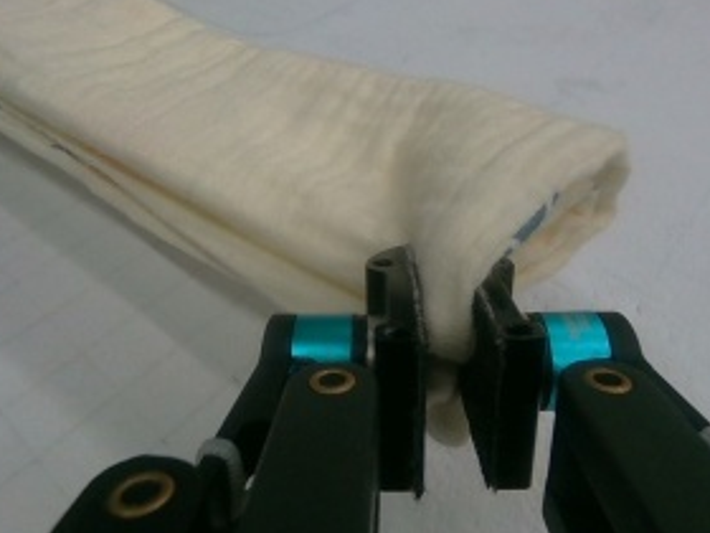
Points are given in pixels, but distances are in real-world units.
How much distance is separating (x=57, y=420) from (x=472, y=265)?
12.0 cm

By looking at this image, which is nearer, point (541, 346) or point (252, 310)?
point (541, 346)

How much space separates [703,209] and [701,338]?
6.2cm

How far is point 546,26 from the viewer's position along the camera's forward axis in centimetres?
29.0

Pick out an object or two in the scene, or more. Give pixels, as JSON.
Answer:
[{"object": "cloth", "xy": [259, 148]}]

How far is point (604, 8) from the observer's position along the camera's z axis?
0.30m

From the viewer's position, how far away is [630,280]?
0.18m

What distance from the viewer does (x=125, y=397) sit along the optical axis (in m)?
0.15

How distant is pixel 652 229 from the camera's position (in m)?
0.19

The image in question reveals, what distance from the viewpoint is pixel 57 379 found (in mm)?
156

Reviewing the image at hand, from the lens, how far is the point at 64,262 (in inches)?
7.26

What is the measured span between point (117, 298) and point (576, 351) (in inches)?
5.66

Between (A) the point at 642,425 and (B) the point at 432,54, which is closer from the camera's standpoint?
(A) the point at 642,425

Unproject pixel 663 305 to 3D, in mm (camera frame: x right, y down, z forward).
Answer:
(97, 12, 169)

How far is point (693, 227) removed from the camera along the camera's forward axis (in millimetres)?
191

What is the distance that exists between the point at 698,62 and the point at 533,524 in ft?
0.82

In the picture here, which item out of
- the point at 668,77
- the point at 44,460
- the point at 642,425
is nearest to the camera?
the point at 642,425

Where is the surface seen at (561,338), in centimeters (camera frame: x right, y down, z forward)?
(2.9, 1.0, 7.7)
